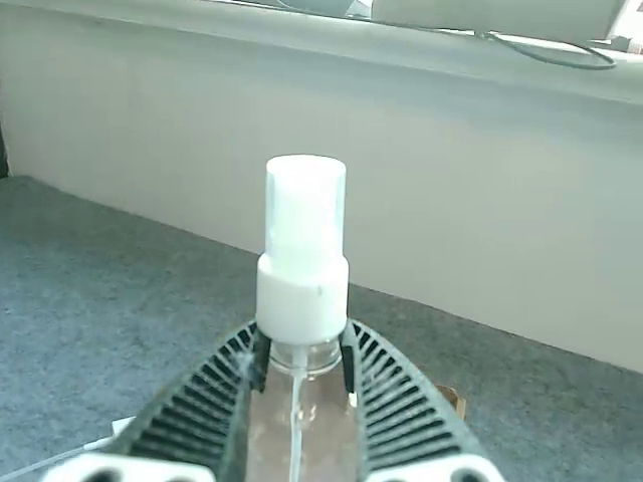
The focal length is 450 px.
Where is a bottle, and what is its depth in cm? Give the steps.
Pixel: (302, 416)
Opposite edges: (256, 318), (346, 318)
Size in the image = 346 - 256 = 90 px
Real size ≈ 2.3 cm
Depth = focal length · real size / size in the image = 450 · 2.3 / 90 = 11.5 cm
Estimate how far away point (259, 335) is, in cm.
11.3
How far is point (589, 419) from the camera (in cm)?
36.9
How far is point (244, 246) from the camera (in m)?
0.556
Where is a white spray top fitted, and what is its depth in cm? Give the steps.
Pixel: (302, 270)
Opposite edges: (301, 345), (305, 155)
Size in the image = √((305 - 301)² + (345 - 155)²) = 190 px
Real size ≈ 4.6 cm
Depth = focal length · real size / size in the image = 450 · 4.6 / 190 = 10.9 cm
